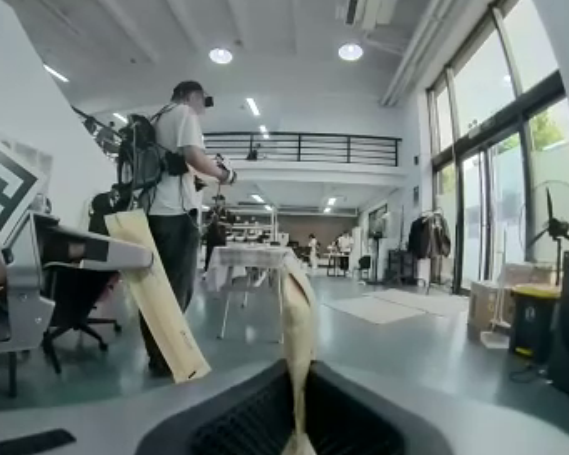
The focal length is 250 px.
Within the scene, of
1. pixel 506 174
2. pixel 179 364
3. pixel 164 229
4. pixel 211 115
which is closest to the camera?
pixel 179 364

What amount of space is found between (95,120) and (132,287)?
7777mm

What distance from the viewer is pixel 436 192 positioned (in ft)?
15.047

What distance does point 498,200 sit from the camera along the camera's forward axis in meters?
2.767

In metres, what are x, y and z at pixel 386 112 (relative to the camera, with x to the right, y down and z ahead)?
(2.598, -3.024, 5.964)

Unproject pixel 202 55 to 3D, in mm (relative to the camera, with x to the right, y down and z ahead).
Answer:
(-2242, -4647, 6015)

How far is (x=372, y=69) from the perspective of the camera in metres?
5.745

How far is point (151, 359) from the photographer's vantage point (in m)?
1.355

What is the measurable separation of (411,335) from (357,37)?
20.025 feet

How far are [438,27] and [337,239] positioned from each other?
572.3 centimetres

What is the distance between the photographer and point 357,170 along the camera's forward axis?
5754 millimetres

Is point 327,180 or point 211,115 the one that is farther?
point 211,115

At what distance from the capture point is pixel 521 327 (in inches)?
53.85

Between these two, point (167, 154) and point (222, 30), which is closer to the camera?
point (167, 154)

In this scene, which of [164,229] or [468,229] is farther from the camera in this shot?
[468,229]

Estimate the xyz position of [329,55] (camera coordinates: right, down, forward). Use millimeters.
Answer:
(1074, -4343, 5644)

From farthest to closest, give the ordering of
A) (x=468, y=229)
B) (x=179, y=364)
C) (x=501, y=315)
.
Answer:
(x=468, y=229) → (x=501, y=315) → (x=179, y=364)

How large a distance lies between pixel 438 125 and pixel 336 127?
96.28 inches

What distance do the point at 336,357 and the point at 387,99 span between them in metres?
6.257

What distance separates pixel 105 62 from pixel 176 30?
8.335 ft

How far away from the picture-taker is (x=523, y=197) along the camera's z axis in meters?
2.307

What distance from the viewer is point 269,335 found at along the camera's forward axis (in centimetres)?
197.1

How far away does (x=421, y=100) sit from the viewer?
4.784m
